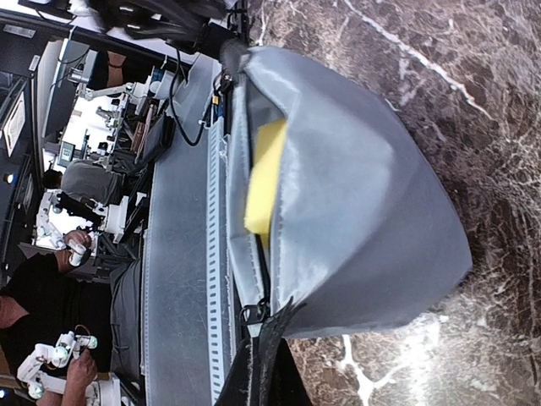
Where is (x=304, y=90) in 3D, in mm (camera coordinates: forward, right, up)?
(139, 21, 57)

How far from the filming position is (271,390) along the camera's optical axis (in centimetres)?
6.6

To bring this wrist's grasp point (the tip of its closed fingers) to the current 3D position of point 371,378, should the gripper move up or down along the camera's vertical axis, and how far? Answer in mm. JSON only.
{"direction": "down", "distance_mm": 69}

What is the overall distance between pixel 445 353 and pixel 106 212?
1082 mm

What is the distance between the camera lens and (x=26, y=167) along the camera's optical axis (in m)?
4.05

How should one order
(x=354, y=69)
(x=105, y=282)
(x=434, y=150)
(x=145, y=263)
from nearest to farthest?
(x=434, y=150) → (x=354, y=69) → (x=145, y=263) → (x=105, y=282)

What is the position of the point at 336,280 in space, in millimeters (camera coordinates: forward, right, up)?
(84, 22, -23)

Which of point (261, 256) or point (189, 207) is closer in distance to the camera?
point (261, 256)

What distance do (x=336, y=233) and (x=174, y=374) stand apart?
477 mm

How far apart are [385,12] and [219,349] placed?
41.4cm

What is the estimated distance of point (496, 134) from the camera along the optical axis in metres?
0.13

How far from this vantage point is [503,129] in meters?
0.13

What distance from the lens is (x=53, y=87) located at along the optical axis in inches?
27.58

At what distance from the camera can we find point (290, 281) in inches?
3.51

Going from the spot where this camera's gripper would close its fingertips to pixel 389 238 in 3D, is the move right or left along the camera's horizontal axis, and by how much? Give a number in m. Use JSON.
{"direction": "right", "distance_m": 0.044}

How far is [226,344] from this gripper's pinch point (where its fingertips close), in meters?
0.26

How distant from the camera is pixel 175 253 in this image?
0.51 metres

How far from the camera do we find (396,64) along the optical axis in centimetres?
20.0

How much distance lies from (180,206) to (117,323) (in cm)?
64.4

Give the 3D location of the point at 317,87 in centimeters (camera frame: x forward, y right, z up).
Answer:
(13.9, 2.8, 6.0)

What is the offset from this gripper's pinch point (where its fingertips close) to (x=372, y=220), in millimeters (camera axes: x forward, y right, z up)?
(0, 37, 46)

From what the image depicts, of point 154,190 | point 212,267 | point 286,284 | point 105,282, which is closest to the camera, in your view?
point 286,284

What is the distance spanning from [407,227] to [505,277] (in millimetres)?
83

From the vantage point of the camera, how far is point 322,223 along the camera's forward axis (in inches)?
3.84

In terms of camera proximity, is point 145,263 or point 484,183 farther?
point 145,263

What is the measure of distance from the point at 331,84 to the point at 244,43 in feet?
1.30

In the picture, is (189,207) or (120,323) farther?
(120,323)
